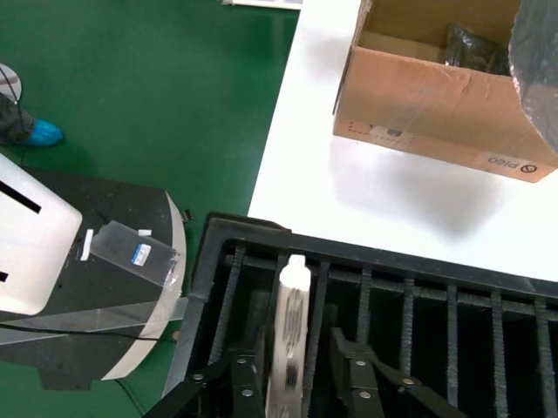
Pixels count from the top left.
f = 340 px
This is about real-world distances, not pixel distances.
(1) For the log: distance between the point at x=151, y=28 and the point at x=349, y=212?
Solution: ~157.6 centimetres.
(2) Find the real distance, not the image one, between the point at x=159, y=107 and the point at x=84, y=279.
Solution: ~82.0 centimetres.
(3) The point at x=349, y=212 vs the point at x=244, y=84, which is nearer the lens?
Solution: The point at x=349, y=212.
(4) From the viewpoint of this shot, is the point at x=151, y=28 under 300 centimetres away?
Solution: Yes.
(5) Quick one: the point at x=84, y=279 or the point at x=213, y=249, which is farther out from the camera?
Solution: The point at x=84, y=279.
(6) Which is the far one, the point at x=159, y=107 or the point at x=105, y=256?
Solution: The point at x=159, y=107.
